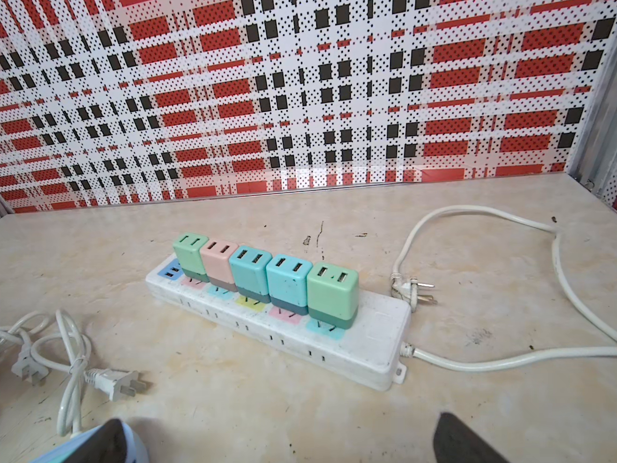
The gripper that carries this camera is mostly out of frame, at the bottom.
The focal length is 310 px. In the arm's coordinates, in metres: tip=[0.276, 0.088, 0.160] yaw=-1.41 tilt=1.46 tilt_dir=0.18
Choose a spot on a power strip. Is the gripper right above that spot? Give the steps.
Power strip: pixel (359, 351)
Spot straight below the gripper: below the picture
Error right in the picture ≈ 0.050 m
Error up in the picture ≈ 0.129 m
Picture right, in the arm's axes = (cos(yaw), sin(yaw)) = (cos(-1.41), sin(-1.41)) = (0.160, -0.987)
Picture up, in the arm's axes = (-sin(yaw), cos(yaw)) = (0.987, 0.160)
Move = error right × picture right + error up × picture up = 0.050 × (0.160, -0.987) + 0.129 × (0.987, 0.160) = (0.135, -0.029) m
Goal = tip + move = (0.276, 0.088) + (0.135, -0.029) = (0.411, 0.059) m
Distance to move = √(0.135² + (-0.029)²) = 0.138 m
Lined up (within 0.02 m)? 0.138 ≥ 0.02, so no
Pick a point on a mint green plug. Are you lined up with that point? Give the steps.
Mint green plug: pixel (331, 281)
Spot straight below the gripper: below the picture
Error right in the picture ≈ 0.035 m
Error up in the picture ≈ 0.158 m
Picture right, in the arm's axes = (cos(yaw), sin(yaw)) = (cos(-1.41), sin(-1.41)) = (0.160, -0.987)
Picture up, in the arm's axes = (-sin(yaw), cos(yaw)) = (0.987, 0.160)
Move = error right × picture right + error up × picture up = 0.035 × (0.160, -0.987) + 0.158 × (0.987, 0.160) = (0.162, -0.009) m
Goal = tip + move = (0.276, 0.088) + (0.162, -0.009) = (0.438, 0.079) m
Distance to move = √(0.162² + (-0.009)²) = 0.162 m
Lined up (within 0.02 m)? 0.162 ≥ 0.02, so no
